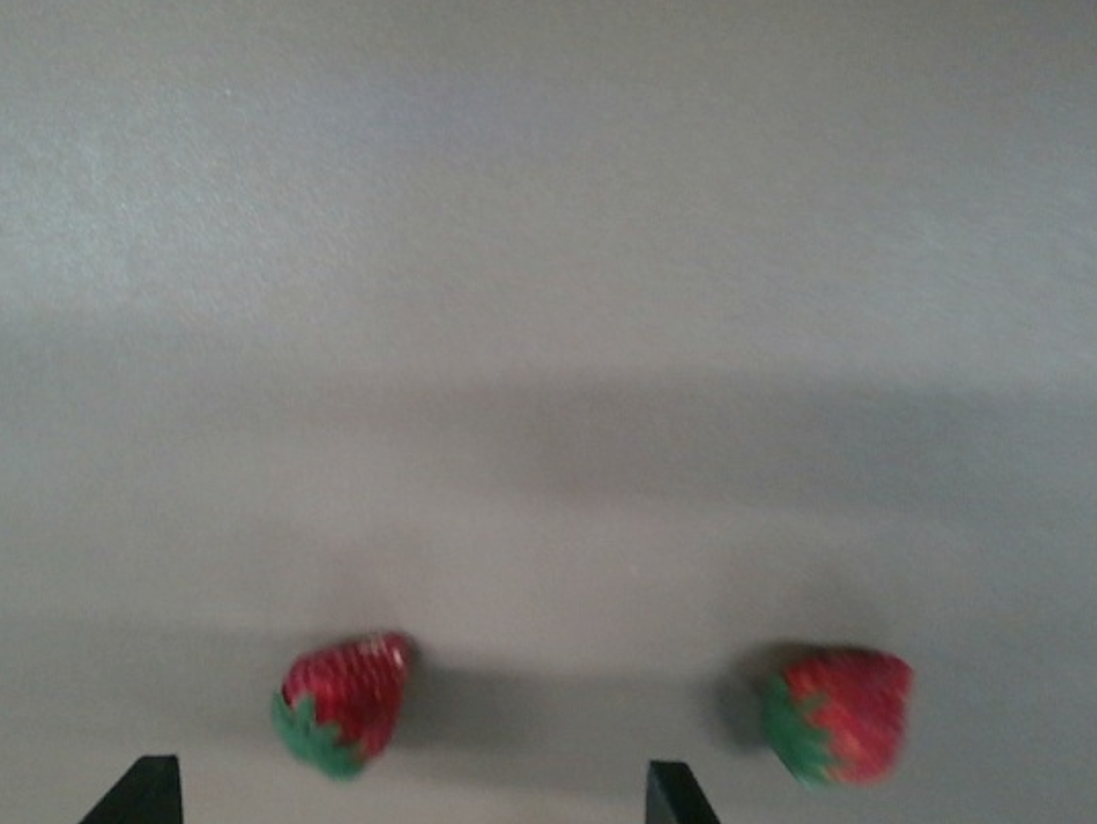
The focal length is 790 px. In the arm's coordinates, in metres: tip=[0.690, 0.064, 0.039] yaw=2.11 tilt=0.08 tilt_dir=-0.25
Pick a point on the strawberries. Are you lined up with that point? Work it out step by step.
Strawberries: pixel (347, 700)
Spot straight below the gripper: (441, 689)
Error right in the image ≈ -0.019 m
Error up in the image ≈ 0.007 m
Image right, in the arm's axes = (cos(yaw), sin(yaw)) = (cos(2.11), sin(2.11)) = (-0.513, 0.858)
Image up, in the arm's axes = (-sin(yaw), cos(yaw)) = (-0.858, -0.513)
Move = error right × image right + error up × image up = -0.019 × (-0.513, 0.858) + 0.007 × (-0.858, -0.513) = (0.004, -0.020) m
New position = tip + move = (0.690, 0.064) + (0.004, -0.020) = (0.694, 0.044) m
Length of the move = √(0.004² + (-0.020)²) = 0.02040 m
Lined up (within 0.02 m)? 0.02040 ≥ 0.02, so no
